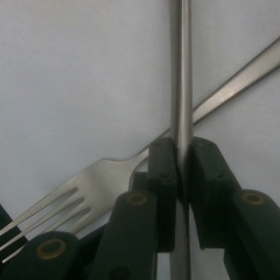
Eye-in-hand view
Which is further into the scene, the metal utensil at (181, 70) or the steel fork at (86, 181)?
the steel fork

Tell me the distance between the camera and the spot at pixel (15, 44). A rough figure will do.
about 5 inches

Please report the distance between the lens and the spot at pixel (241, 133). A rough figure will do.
about 5 inches

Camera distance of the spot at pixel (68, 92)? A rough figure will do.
about 5 inches

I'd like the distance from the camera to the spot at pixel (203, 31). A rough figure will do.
about 5 inches

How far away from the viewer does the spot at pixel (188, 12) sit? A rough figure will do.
about 4 inches

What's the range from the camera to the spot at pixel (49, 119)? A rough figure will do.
about 5 inches

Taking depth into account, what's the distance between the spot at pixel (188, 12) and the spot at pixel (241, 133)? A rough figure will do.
about 2 inches

